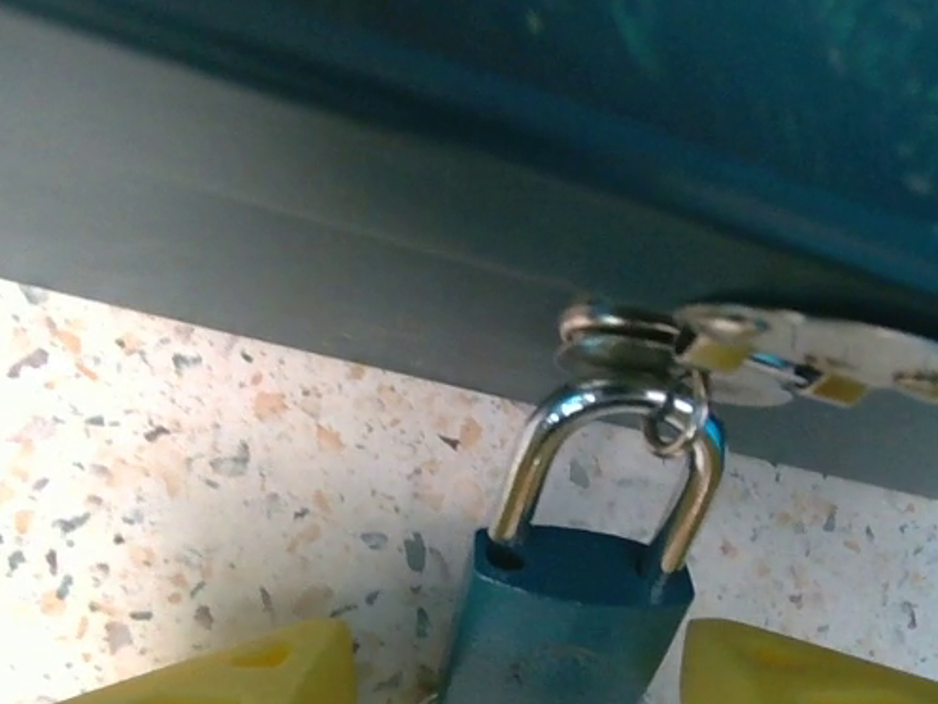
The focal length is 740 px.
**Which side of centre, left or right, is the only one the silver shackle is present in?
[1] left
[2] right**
[2] right

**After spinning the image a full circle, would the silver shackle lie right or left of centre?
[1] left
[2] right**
[2] right

